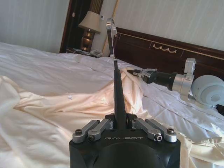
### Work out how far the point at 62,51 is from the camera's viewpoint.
3.7 meters.

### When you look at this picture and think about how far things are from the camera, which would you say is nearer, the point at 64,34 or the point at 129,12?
The point at 129,12 is closer.

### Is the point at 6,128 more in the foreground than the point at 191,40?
yes

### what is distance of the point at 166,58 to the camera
The point at 166,58 sits about 2.0 meters away.

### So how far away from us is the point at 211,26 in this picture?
Approximately 1.7 meters.

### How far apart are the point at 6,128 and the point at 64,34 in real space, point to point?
About 3.7 meters.

